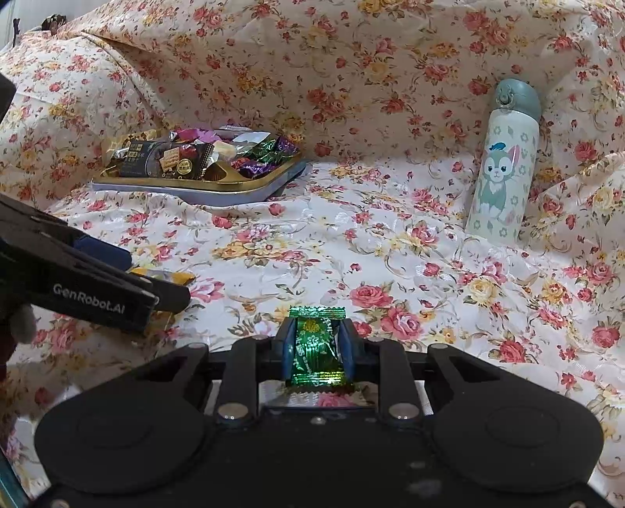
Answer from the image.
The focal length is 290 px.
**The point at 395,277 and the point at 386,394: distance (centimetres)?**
16.3 centimetres

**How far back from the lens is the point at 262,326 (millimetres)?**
175 millimetres

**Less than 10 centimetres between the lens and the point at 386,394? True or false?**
True

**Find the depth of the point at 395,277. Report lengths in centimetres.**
22.0 centimetres

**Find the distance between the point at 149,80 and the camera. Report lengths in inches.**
16.0 inches

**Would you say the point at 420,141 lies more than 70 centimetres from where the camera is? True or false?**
False

